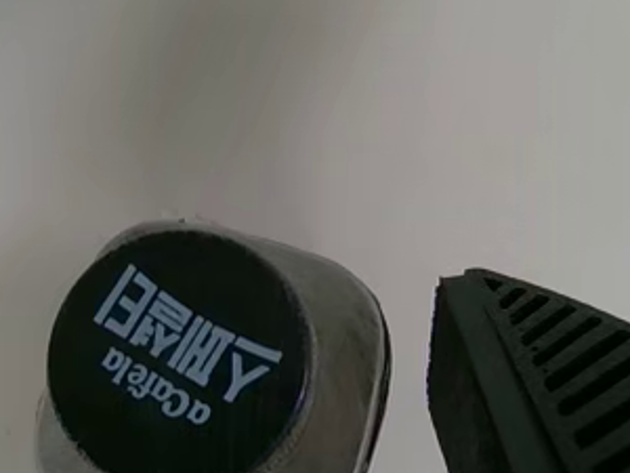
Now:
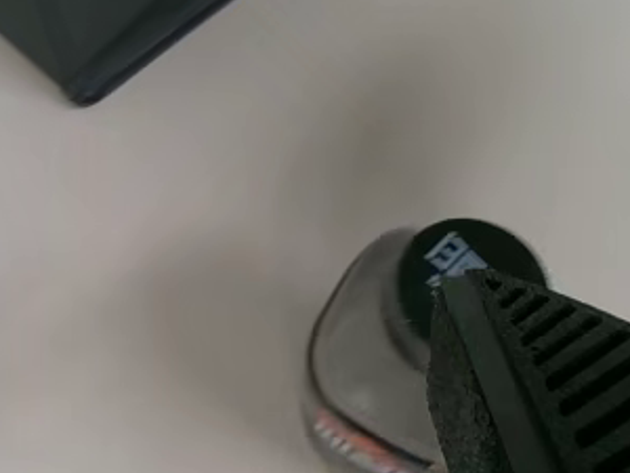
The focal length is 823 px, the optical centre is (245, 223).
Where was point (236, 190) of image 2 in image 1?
[14, 174]
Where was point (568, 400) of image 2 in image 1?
on the gripper
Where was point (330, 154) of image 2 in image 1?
[124, 98]
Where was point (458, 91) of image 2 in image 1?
out of view
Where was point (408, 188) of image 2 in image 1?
[229, 117]
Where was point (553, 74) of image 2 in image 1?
out of view
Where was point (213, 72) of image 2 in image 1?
out of view
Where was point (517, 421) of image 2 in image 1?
on the gripper
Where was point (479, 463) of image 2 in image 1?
on the gripper
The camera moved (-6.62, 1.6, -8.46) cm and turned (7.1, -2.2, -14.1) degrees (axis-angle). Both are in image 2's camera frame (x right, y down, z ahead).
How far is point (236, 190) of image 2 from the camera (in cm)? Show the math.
Same point in image 1: (14, 174)
Lens distortion: small
Corrected for the turn = (14, 174) rotated by (-7.1, 2.2, 14.1) degrees = (54, 225)
Shift in x = 54 - 236 = -182 px
Pixels from centre = 54 - 245 = -191 px
Depth = (focal length * move right - pixels from centre * move ahead) / shift = (823 * (-6.62) - (-191) * (-8.46)) / (-182) = (-5448.26 - 1615.86) / (-182) = -7064.12 / (-182) = 38.8 cm
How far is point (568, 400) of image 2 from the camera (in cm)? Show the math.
Same point in image 1: it moves with the camera, so can't triangulate
Depth: about 9.1 cm
